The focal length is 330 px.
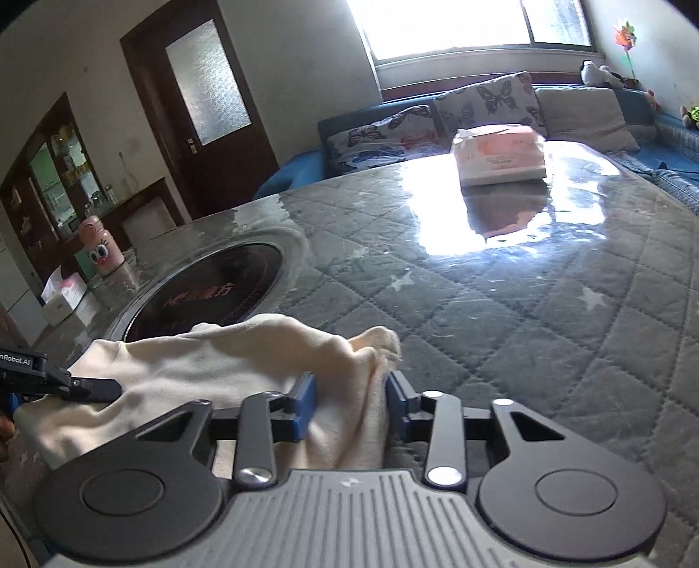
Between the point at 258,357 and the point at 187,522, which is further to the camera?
the point at 258,357

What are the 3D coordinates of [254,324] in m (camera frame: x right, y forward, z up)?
(-0.057, 0.186, -0.013)

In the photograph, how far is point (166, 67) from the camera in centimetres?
176.7

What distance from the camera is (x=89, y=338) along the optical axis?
376mm

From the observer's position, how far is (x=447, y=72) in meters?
1.924

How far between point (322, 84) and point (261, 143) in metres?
0.584

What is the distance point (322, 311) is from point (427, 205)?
199 millimetres

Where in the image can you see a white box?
[60,297]

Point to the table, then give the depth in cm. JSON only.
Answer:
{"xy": [524, 306], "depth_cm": 18.9}

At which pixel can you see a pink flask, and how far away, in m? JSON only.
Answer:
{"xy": [101, 249], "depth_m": 0.608}

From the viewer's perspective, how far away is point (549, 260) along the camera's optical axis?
0.709 ft

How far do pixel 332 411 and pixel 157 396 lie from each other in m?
0.116

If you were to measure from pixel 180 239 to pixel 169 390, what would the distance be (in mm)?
536

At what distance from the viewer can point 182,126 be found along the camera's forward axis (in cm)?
209.1

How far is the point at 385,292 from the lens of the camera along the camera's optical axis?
246 mm

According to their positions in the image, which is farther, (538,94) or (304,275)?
(538,94)

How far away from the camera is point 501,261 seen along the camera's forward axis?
0.763ft

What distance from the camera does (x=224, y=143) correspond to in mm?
2130

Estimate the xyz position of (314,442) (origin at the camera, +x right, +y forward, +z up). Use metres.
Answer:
(-0.015, 0.131, -0.060)

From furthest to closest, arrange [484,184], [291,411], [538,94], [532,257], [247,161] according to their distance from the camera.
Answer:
[247,161]
[538,94]
[484,184]
[532,257]
[291,411]
